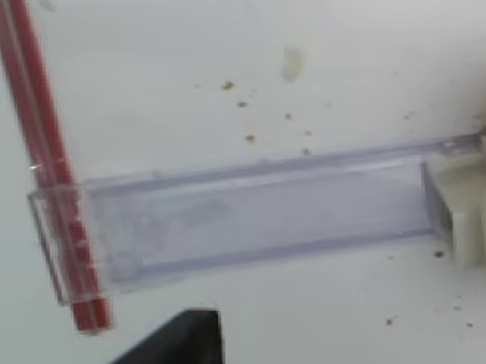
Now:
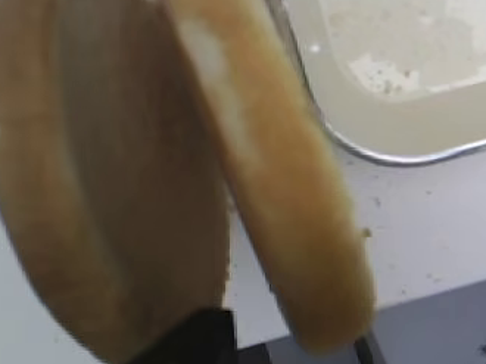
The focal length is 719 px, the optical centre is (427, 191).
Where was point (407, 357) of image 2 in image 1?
out of view
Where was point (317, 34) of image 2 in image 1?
out of view
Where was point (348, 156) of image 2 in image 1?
out of view
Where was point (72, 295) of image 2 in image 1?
out of view
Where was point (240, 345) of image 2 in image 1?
out of view
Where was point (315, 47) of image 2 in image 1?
out of view
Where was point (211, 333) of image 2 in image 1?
on the gripper
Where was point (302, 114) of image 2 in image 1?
out of view
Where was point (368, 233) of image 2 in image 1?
out of view
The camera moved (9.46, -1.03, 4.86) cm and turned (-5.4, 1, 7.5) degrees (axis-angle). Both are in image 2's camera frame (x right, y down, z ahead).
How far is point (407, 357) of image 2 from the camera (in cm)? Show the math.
Match in image 1: out of view, so can't triangulate
Depth by eye ≈ 50.3 cm
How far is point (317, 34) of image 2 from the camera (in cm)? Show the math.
Match in image 1: out of view, so can't triangulate
Depth by eye ≈ 19.7 cm
